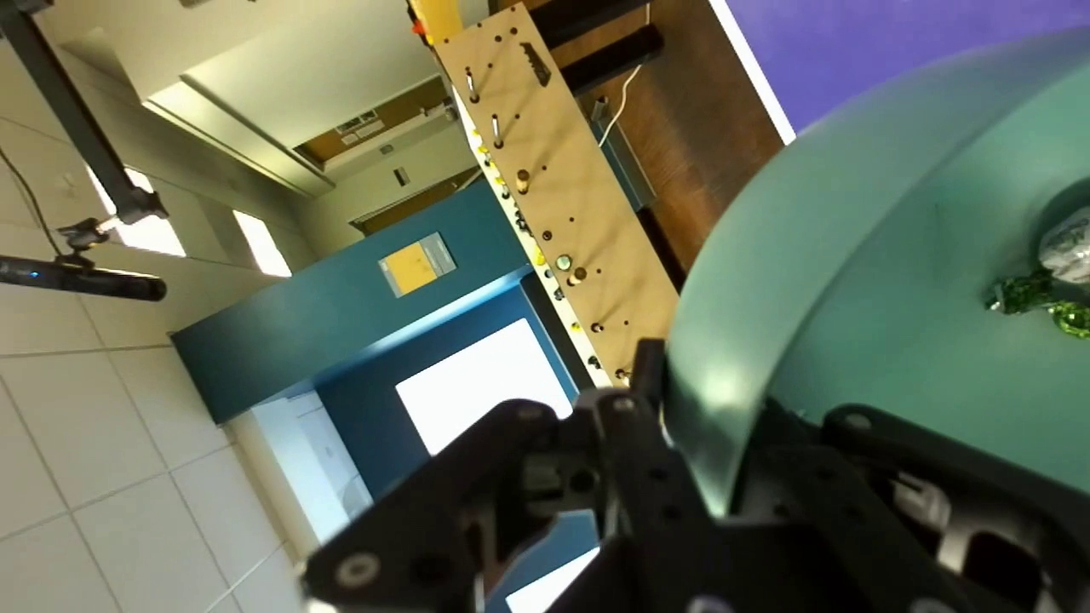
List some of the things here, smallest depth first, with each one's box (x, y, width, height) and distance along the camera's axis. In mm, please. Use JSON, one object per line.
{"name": "green tinsel candy wrapper", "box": [986, 269, 70, 45], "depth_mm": 193}
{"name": "wooden pegboard", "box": [435, 4, 243, 370], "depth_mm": 2053}
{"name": "yellow sticker sign", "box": [379, 233, 77, 64], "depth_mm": 3706}
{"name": "white monitor screen", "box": [396, 318, 176, 137], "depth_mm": 4272}

